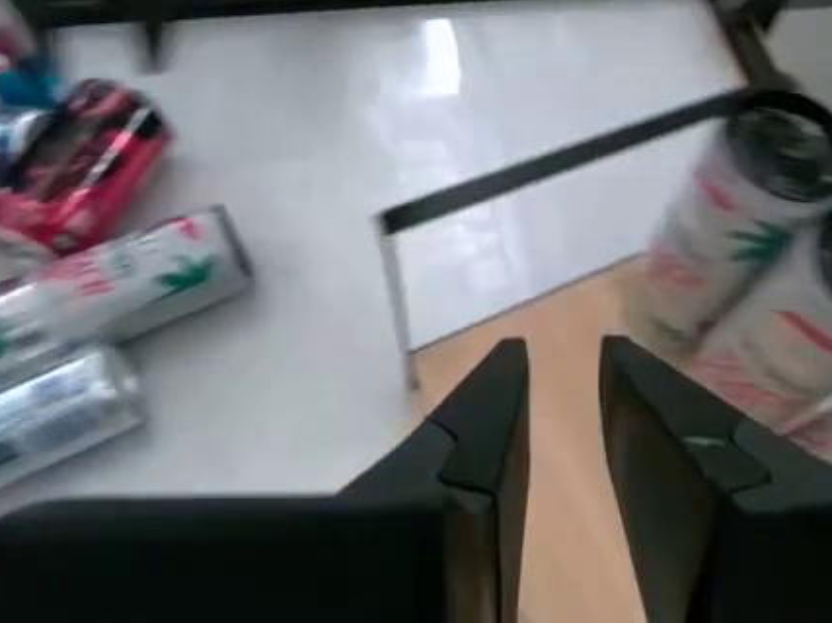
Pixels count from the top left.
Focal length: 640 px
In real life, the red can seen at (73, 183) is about 11.8 cm long.
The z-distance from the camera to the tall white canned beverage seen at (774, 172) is 23.7 cm.
